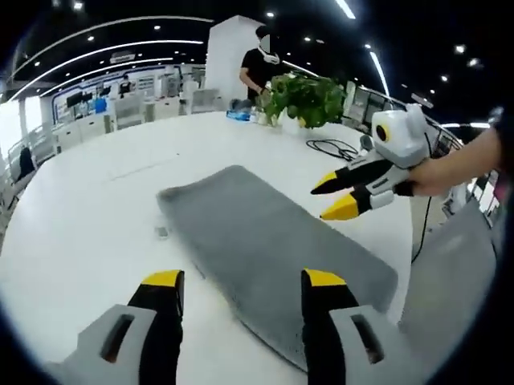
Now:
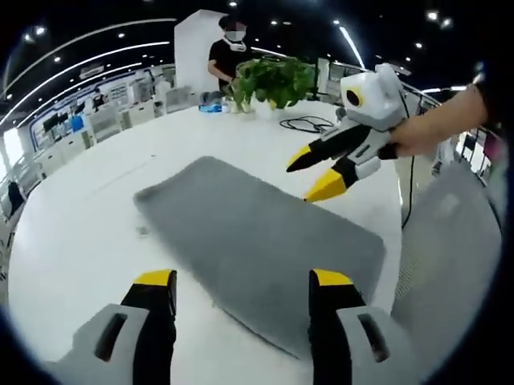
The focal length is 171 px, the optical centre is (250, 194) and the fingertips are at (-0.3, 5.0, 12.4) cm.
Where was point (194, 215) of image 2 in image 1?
[220, 223]
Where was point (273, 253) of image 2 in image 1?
[291, 268]
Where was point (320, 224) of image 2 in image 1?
[334, 246]
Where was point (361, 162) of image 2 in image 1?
[376, 193]
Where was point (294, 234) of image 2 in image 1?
[311, 253]
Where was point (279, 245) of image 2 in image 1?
[296, 262]
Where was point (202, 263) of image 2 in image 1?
[223, 271]
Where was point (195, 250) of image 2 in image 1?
[217, 258]
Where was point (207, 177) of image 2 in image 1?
[235, 186]
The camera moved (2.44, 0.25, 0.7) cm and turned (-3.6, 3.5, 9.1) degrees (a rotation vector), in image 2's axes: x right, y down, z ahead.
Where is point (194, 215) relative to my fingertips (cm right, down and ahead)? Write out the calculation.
Match in image 1: (220, 223)
Lens distortion: too large to triangulate
Depth ≈ 22.4 cm
Right of the camera ≈ -7.6 cm
Down from the camera ≈ 2.9 cm
From the fingertips = (right, down, depth) − fingertips = (-7.6, 2.9, 22.4) − (-0.3, 5.0, 12.4) = (-7.3, -2.1, 10.0) cm
Would closing now pinch that exact spot? no
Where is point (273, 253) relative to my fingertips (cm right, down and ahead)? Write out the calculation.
Match in image 1: (291, 268)
Lens distortion: too large to triangulate
Depth ≈ 18.6 cm
Right of the camera ≈ 2.7 cm
Down from the camera ≈ 6.7 cm
From the fingertips = (right, down, depth) − fingertips = (2.7, 6.7, 18.6) − (-0.3, 5.0, 12.4) = (3.0, 1.7, 6.2) cm
Would closing now pinch that exact spot? no
